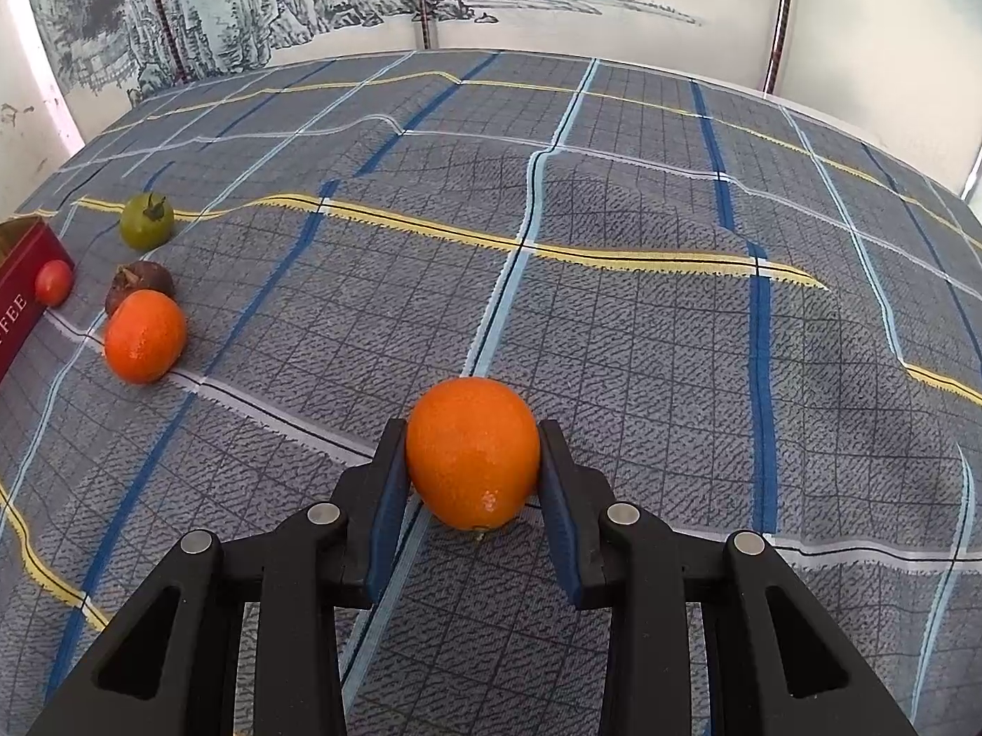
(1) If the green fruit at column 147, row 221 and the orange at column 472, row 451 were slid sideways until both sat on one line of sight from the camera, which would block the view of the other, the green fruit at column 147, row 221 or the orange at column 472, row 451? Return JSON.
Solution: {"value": "the orange"}
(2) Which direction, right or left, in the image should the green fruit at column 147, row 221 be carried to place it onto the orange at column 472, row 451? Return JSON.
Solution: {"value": "right"}
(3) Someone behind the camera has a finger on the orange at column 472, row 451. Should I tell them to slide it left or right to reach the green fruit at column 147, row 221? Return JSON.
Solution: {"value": "left"}
